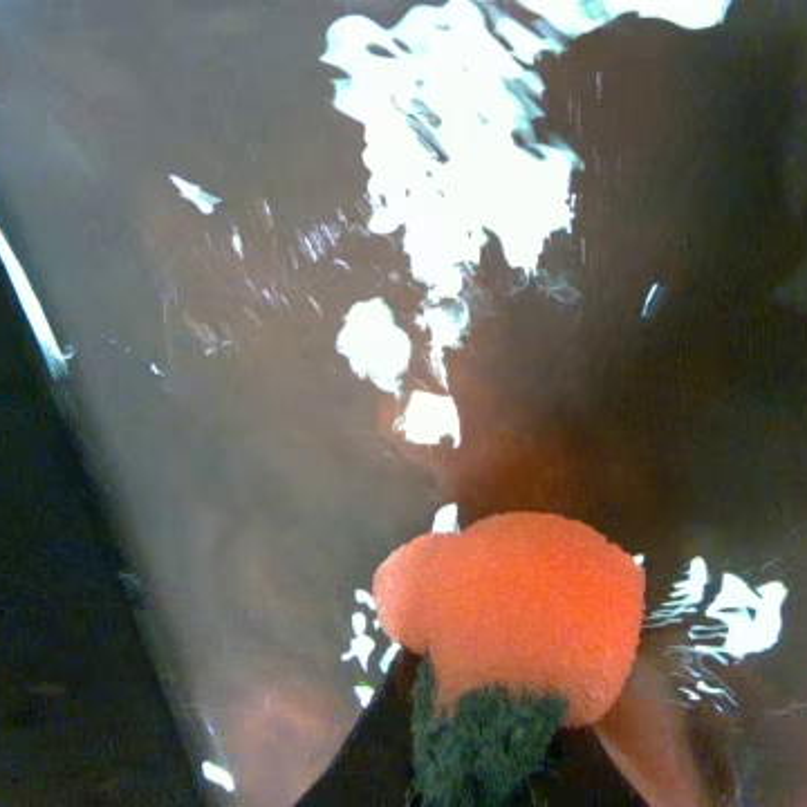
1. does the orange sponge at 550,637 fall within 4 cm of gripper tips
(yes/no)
Yes.
